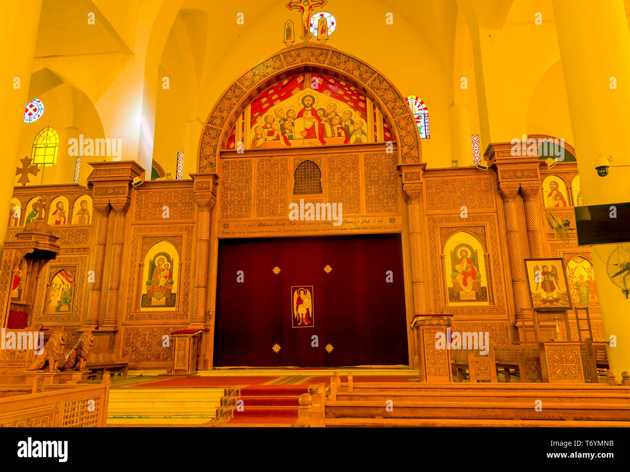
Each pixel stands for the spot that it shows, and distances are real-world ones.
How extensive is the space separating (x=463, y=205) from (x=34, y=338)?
8556 mm

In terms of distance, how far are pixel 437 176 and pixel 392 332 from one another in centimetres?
366

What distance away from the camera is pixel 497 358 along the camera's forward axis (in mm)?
8106

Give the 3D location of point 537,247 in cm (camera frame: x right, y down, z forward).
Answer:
(466, 24, 952)

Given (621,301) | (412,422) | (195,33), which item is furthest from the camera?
(195,33)

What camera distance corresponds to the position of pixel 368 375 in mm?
9225

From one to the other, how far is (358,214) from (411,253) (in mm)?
1511

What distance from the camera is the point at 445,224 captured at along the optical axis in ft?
33.1

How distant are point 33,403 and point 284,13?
1579 centimetres

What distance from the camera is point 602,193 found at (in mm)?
6796

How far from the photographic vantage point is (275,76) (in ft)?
36.8

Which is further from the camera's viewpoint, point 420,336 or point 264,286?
point 264,286

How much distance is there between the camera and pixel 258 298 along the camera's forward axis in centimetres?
1055

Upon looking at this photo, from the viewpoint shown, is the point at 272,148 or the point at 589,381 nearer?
the point at 589,381

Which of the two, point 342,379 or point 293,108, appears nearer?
point 342,379

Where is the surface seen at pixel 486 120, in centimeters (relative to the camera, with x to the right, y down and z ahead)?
(395, -266, 1050)

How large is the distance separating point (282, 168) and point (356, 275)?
309 centimetres

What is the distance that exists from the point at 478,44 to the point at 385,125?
114 inches

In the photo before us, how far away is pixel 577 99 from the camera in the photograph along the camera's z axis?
24.1ft

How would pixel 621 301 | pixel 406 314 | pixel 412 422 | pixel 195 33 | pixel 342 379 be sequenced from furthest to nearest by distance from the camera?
pixel 195 33 > pixel 406 314 > pixel 342 379 > pixel 621 301 > pixel 412 422

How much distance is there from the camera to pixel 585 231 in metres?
6.49

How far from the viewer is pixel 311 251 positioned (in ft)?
35.1

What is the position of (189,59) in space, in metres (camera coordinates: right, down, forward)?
(-4.25, -5.98, 15.44)
